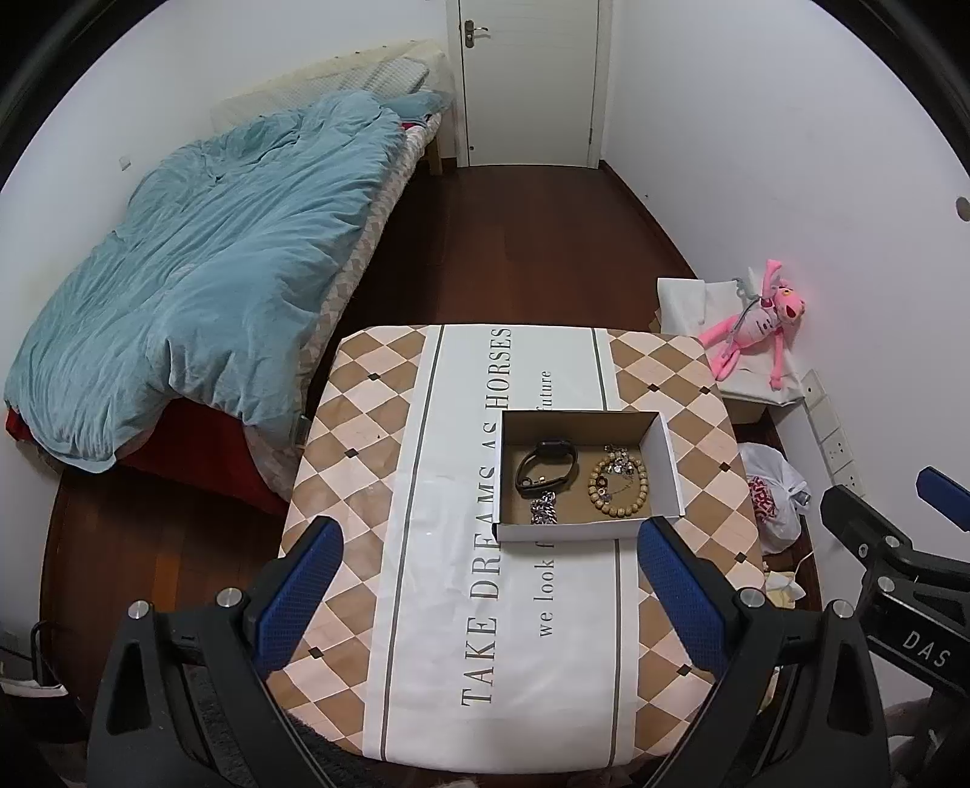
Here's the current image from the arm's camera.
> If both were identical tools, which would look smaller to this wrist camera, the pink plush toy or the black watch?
the pink plush toy
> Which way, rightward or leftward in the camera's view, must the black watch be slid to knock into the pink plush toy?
rightward
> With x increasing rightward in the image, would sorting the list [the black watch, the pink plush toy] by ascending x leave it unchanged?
yes
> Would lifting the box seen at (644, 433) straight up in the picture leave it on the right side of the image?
yes
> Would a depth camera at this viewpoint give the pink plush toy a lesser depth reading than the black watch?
no
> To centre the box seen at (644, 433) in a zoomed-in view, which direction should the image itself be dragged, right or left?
left
